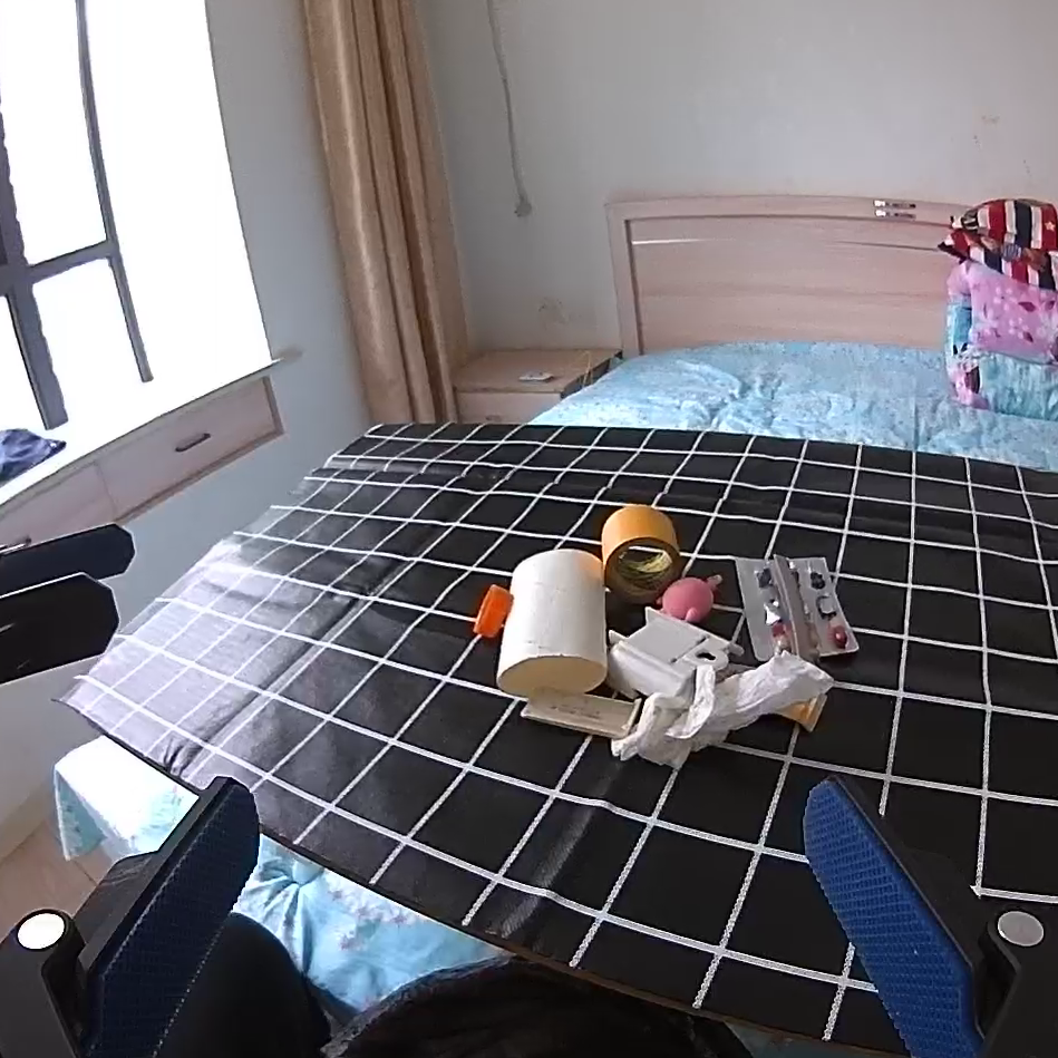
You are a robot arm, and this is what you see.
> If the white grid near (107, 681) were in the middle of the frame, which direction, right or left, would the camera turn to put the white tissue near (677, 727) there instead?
right
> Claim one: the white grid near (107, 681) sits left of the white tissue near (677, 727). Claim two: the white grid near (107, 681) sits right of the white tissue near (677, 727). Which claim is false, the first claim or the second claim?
the second claim
